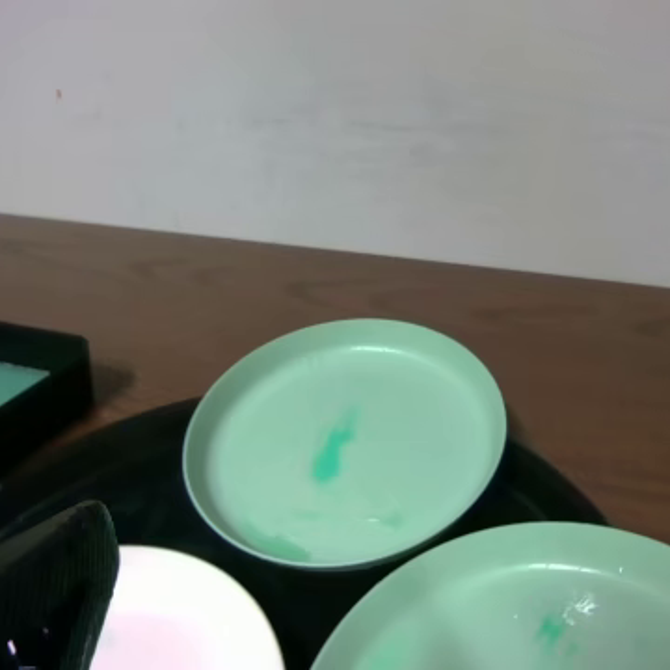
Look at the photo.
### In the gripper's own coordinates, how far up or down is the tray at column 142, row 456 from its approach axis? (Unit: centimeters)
down by 15.0

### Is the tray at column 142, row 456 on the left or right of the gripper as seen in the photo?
left

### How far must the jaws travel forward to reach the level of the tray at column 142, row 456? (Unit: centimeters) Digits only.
22.9

